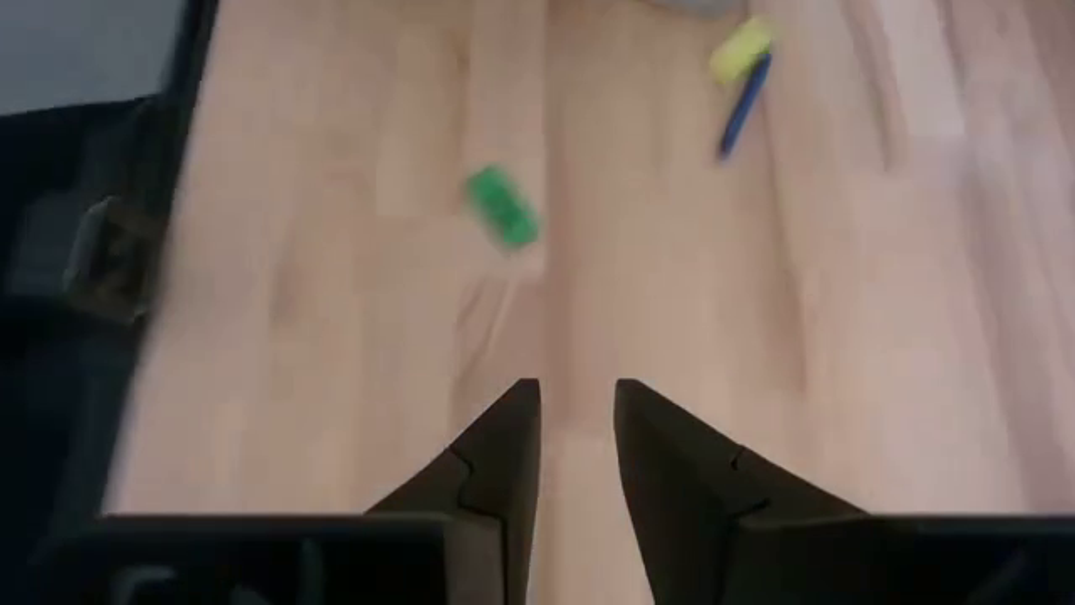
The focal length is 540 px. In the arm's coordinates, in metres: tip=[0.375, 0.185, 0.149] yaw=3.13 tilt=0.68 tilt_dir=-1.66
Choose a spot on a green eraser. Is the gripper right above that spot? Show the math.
Green eraser: at (501, 207)
Spot straight below the gripper: (536, 450)
Offset right in the picture ≈ -0.019 m
Offset up in the picture ≈ 0.127 m
Picture right, in the arm's axes = (cos(yaw), sin(yaw)) = (cos(3.13), sin(3.13)) = (-1.000, 0.012)
Picture up, in the arm's axes = (-sin(yaw), cos(yaw)) = (-0.012, -1.000)
Move = offset right · picture right + offset up · picture up = -0.019 · (-1.000, 0.012) + 0.127 · (-0.012, -1.000) = (0.017, -0.127) m
New position = tip + move = (0.375, 0.185) + (0.017, -0.127) = (0.392, 0.058) m
Distance to move = √(0.017² + (-0.127)²) = 0.128 m
Lined up (within 0.02 m)? 0.128 ≥ 0.02, so no
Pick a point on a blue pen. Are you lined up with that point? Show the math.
Blue pen: at (760, 73)
Spot straight below the gripper: (536, 450)
Offset right in the picture ≈ 0.139 m
Offset up in the picture ≈ 0.230 m
Picture right, in the arm's axes = (cos(yaw), sin(yaw)) = (cos(3.13), sin(3.13)) = (-1.000, 0.012)
Picture up, in the arm's axes = (-sin(yaw), cos(yaw)) = (-0.012, -1.000)
Move = offset right · picture right + offset up · picture up = 0.139 · (-1.000, 0.012) + 0.230 · (-0.012, -1.000) = (-0.142, -0.228) m
New position = tip + move = (0.375, 0.185) + (-0.142, -0.228) = (0.233, -0.043) m
Distance to move = √((-0.142)² + (-0.228)²) = 0.269 m
Lined up (within 0.02 m)? 0.269 ≥ 0.02, so no
